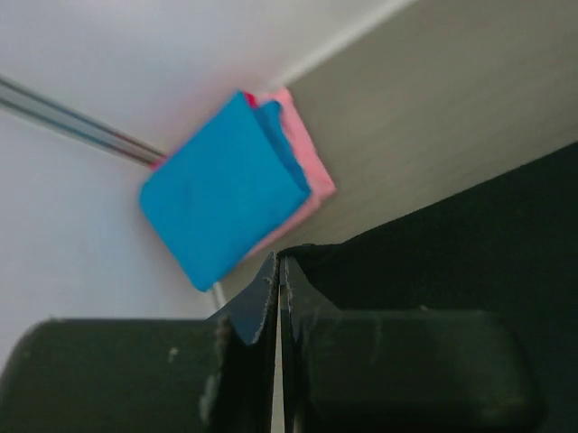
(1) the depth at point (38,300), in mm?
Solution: ~367 mm
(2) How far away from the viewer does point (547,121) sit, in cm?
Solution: ~39.8 cm
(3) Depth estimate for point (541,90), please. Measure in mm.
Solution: ~407 mm
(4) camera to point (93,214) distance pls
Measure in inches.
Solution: ~18.8 in
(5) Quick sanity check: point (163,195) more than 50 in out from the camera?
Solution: No
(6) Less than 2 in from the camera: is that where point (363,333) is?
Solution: Yes
